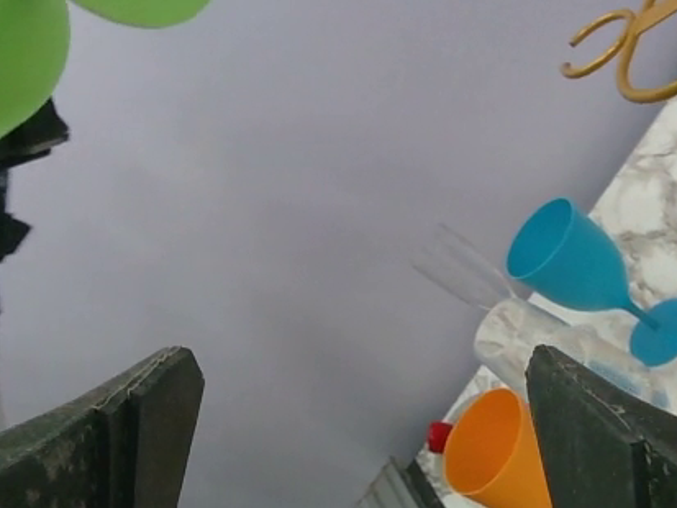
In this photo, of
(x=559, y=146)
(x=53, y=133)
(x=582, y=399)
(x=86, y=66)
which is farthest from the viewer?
(x=559, y=146)

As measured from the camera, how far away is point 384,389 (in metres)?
0.855

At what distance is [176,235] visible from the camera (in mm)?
783

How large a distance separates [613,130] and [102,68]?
655 mm

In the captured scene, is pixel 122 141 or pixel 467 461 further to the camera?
pixel 122 141

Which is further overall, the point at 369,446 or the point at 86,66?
the point at 369,446

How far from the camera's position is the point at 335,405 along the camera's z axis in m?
0.846

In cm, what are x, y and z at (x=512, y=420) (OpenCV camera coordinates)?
(13.2, 12.6, 47.5)

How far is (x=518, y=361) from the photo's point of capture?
47.4 cm

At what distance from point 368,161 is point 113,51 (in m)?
0.316

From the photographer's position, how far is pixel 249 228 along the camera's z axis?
31.35 inches

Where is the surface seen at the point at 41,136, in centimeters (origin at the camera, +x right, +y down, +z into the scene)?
(-16.3, -6.4, 36.7)

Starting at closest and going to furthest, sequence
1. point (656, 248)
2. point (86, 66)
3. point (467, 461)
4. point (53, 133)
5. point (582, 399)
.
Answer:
point (582, 399), point (53, 133), point (467, 461), point (656, 248), point (86, 66)

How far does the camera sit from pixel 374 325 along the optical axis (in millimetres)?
841

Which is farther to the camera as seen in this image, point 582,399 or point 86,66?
point 86,66

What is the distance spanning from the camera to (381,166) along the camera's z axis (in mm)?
814

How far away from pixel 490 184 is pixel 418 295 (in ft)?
0.576

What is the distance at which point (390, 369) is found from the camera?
85.3 cm

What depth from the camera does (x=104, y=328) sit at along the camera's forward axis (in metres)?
0.784

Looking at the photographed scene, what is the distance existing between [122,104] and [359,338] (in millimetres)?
401

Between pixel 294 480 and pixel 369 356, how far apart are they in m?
0.195

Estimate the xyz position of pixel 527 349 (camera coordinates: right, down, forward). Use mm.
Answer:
(141, 72, 470)

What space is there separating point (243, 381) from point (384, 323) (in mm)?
195
